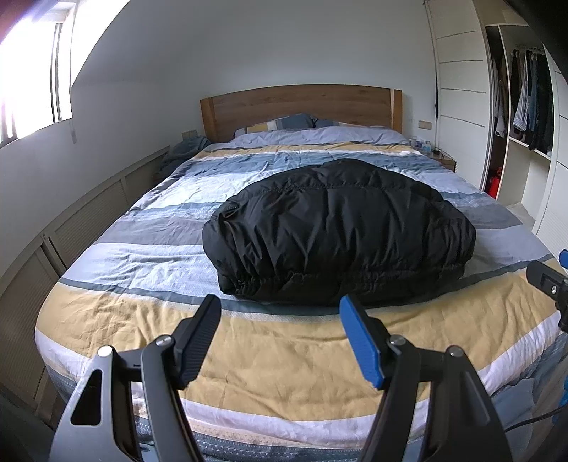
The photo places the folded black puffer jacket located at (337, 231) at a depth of 32.9 centimeters.
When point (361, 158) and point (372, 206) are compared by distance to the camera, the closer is point (372, 206).
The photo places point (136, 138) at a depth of 137.4 centimeters.
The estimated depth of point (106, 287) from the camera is 41.9 centimeters.
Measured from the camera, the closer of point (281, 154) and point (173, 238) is point (173, 238).
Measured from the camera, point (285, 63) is 146.5 centimeters away.
